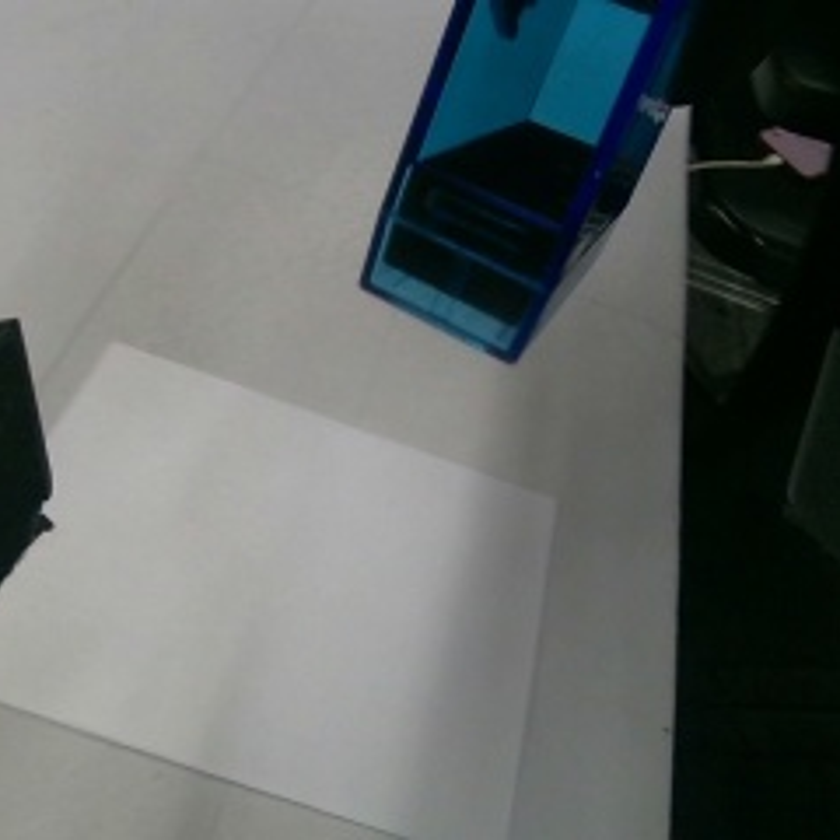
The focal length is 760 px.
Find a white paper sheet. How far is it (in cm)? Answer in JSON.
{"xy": [271, 596], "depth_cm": 20.3}
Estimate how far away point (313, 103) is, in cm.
32.7
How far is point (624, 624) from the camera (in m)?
0.221
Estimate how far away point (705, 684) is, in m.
0.228
